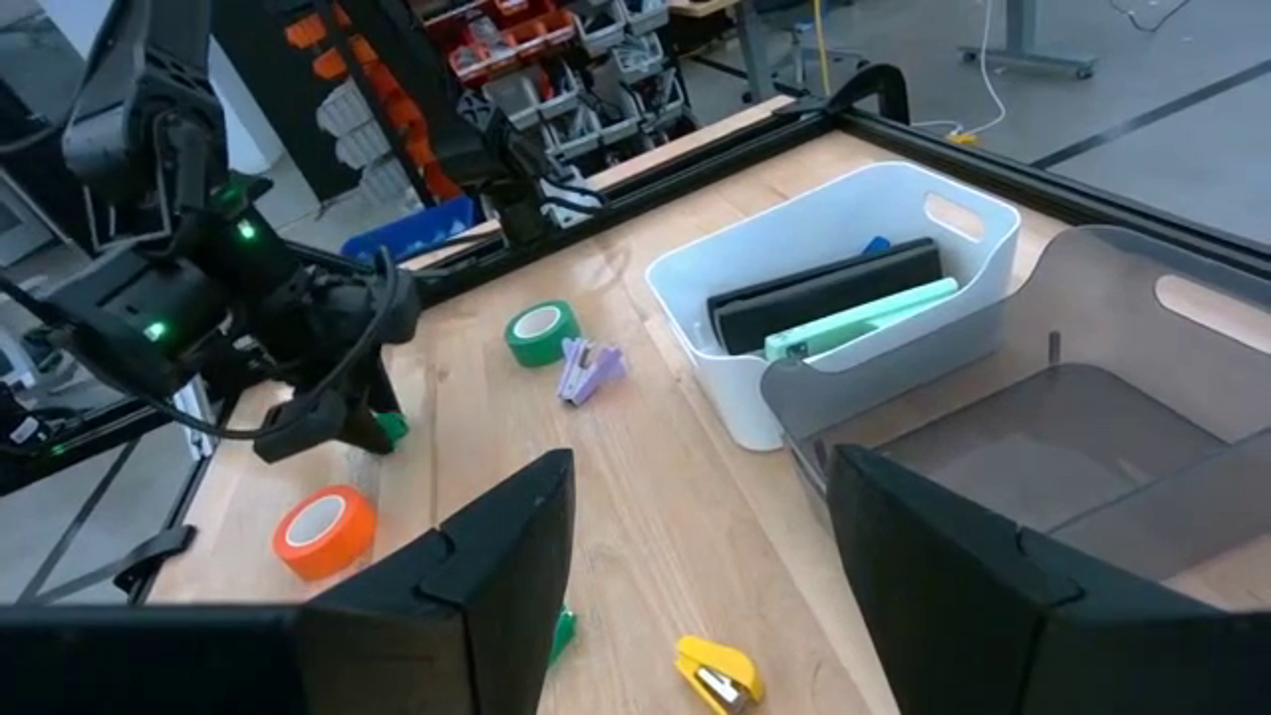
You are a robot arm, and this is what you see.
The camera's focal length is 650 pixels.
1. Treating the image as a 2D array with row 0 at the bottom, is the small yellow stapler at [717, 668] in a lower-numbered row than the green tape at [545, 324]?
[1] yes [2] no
1
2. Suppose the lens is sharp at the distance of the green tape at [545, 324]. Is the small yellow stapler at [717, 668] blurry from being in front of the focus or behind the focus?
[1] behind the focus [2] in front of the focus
2
